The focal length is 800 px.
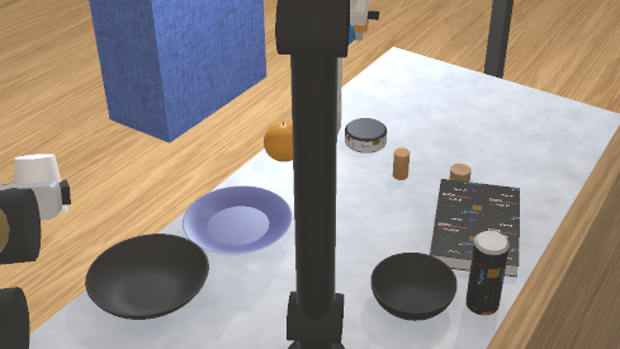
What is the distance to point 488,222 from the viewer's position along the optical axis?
1.38m

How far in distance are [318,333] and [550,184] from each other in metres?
0.66

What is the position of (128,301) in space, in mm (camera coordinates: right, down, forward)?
(-275, 194, 1279)

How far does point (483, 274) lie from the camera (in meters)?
1.19

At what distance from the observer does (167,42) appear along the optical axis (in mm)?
2731

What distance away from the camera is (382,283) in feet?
4.19

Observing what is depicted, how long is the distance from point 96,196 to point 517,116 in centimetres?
150.5

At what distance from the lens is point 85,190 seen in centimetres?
270.5

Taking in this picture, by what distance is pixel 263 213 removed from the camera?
1.45 meters

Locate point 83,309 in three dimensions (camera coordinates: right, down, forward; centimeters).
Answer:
(-34.1, 20.3, 127.4)

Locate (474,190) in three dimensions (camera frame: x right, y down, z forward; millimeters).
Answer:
(303, 31, 1457)

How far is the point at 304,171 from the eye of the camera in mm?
927

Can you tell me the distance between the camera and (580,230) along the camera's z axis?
1.860 ft

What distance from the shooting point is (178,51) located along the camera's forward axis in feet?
9.15
